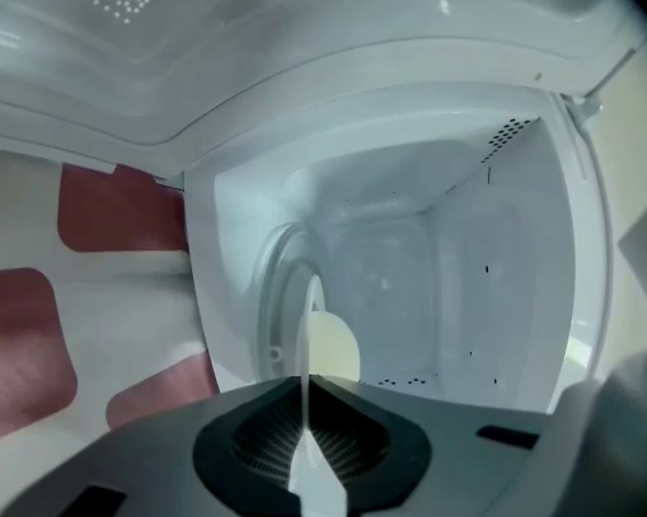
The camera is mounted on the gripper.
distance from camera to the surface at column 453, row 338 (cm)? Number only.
25
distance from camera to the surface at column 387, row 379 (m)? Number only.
0.30
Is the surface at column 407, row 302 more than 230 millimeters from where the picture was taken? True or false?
true
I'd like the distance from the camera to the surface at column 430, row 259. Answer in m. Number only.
0.31
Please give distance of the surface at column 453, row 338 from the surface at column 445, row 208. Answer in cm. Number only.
19
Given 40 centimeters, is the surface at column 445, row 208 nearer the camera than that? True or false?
true
